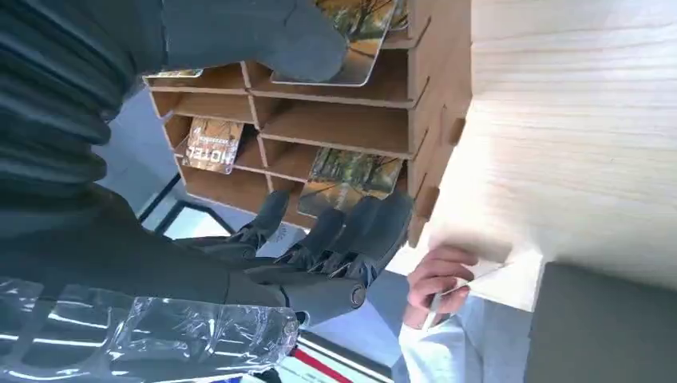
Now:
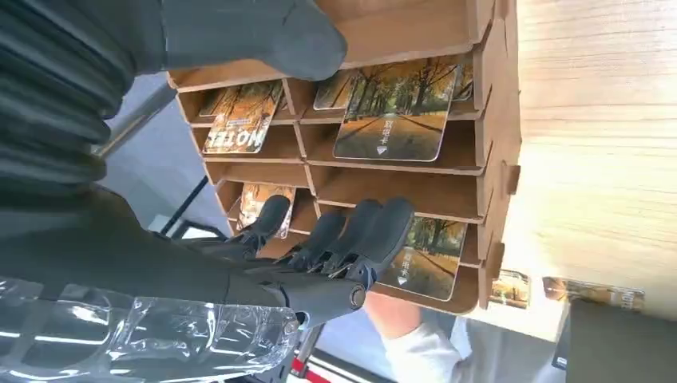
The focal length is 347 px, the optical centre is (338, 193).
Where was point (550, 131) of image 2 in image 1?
[504, 66]
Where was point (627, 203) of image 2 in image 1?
[583, 148]
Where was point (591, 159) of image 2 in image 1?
[547, 97]
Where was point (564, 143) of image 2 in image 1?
[518, 80]
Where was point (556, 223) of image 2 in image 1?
[517, 174]
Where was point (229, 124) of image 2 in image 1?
hidden
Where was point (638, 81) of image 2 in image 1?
[587, 1]
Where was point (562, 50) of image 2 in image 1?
out of view
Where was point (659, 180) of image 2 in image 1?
[613, 120]
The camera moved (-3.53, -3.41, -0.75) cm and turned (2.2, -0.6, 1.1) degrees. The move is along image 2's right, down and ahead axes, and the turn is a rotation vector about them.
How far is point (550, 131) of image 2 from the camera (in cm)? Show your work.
Same point in image 1: (504, 66)
Lens distortion: small
Corrected for the turn = (504, 66) rotated by (-2.2, 0.6, -1.1) degrees = (504, 77)
Disparity in y = 77 - 131 = -54 px
Pixels from centre = 77 - 193 = -116 px
Depth = (focal length · move down - pixels from centre · move ahead) / disparity = (347 · (-3.41) - (-116) · (-0.75)) / (-54) = (-1183.27 - 87) / (-54) = -1270.27 / (-54) = 23.5 cm
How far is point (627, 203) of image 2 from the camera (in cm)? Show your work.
Same point in image 1: (583, 148)
Lens distortion: small
Corrected for the turn = (583, 148) rotated by (-2.2, 0.6, -1.1) degrees = (587, 156)
Disparity in y = 156 - 203 = -47 px
Pixels from centre = 156 - 193 = -37 px
Depth = (focal length · move down - pixels from centre · move ahead) / disparity = (347 · (-3.41) - (-37) · (-0.75)) / (-47) = (-1183.27 - 27.75) / (-47) = -1211.02 / (-47) = 25.8 cm
